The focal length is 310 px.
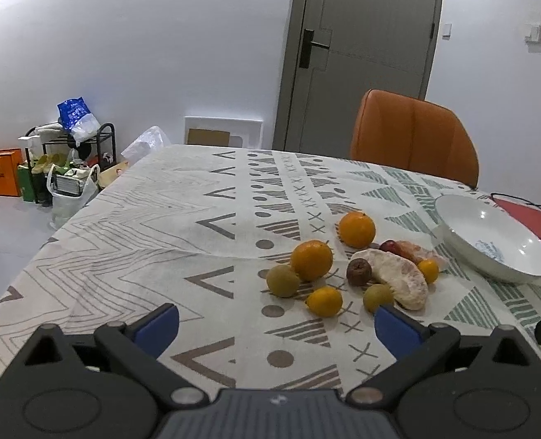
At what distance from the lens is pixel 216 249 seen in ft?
0.99

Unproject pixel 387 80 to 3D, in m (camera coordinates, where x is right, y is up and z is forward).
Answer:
(0.689, 0.836, 1.600)

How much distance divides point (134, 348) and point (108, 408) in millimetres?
27

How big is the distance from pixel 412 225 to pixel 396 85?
5.175ft

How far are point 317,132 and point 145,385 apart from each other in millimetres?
1817

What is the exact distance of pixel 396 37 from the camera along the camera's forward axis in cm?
146.8

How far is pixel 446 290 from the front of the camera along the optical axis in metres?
0.28

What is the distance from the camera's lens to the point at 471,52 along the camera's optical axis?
1139 millimetres

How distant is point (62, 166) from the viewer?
156.4cm

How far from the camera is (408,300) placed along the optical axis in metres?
0.25

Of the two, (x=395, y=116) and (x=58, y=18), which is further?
(x=58, y=18)

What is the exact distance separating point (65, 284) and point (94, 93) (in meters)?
1.85

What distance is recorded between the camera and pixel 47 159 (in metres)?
1.60

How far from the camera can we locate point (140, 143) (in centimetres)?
154.6

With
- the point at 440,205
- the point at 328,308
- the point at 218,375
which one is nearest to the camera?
the point at 218,375

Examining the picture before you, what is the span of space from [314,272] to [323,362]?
86 millimetres

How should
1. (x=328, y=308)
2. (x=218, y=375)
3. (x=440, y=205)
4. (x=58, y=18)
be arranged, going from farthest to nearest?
(x=58, y=18), (x=440, y=205), (x=328, y=308), (x=218, y=375)

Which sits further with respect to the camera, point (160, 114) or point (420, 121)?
point (160, 114)

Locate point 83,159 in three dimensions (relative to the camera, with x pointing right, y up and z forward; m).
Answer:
(-1.178, 0.390, 1.647)

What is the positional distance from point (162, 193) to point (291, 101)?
146.1 cm

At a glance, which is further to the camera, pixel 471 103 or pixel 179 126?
pixel 179 126

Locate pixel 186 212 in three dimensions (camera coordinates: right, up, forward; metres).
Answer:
(-0.098, 0.009, 0.347)

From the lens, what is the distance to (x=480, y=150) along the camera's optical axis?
1159mm
